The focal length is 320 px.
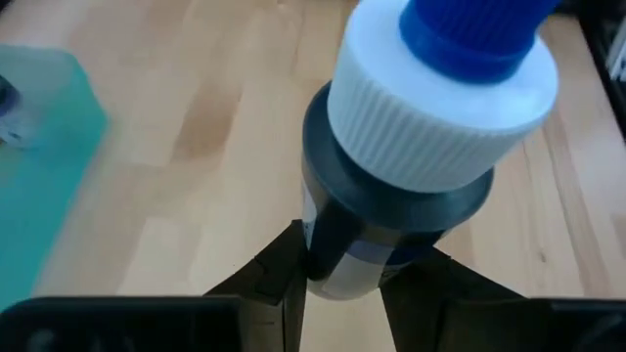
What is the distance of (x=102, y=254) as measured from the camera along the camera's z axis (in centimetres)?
25.1

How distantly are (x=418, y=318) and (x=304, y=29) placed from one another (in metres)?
0.384

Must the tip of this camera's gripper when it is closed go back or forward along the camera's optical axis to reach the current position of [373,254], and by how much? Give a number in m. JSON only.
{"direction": "back", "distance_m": 0.050}

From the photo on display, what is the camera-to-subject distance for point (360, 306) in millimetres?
248

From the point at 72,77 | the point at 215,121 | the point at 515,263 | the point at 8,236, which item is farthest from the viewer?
the point at 215,121

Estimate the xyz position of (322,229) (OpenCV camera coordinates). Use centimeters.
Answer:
(0.1, 1.0, 6.3)

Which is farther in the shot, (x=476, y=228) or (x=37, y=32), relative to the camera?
(x=37, y=32)

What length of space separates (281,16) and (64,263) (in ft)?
1.139

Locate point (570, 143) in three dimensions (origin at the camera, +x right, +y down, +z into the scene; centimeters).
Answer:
(27.8, -3.9, 34.1)

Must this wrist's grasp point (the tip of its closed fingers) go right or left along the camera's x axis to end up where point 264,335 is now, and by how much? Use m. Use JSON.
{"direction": "left", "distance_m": 0.017}

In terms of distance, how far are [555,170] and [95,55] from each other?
1.662ft

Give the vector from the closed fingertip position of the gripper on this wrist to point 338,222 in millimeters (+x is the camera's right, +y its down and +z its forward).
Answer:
(-6, -11, -54)

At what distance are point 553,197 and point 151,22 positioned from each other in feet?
1.579

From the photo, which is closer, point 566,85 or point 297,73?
point 297,73

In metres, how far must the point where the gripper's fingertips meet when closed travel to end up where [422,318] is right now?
0.043

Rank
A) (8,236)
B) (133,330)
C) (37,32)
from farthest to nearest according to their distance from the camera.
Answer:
(37,32) > (8,236) > (133,330)

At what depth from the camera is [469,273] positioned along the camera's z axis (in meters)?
0.069

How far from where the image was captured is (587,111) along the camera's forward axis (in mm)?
364

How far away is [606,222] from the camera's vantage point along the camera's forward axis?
0.984 ft

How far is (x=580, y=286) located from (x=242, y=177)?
0.311 metres

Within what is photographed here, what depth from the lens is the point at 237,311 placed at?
1.33 inches

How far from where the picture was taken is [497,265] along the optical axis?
0.272m

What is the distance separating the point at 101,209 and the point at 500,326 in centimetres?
30.6

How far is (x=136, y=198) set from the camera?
0.275 metres

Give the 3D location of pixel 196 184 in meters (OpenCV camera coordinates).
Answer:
(-0.108, 0.005, 0.286)

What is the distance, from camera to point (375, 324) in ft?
0.799

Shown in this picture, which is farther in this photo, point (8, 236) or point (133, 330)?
point (8, 236)
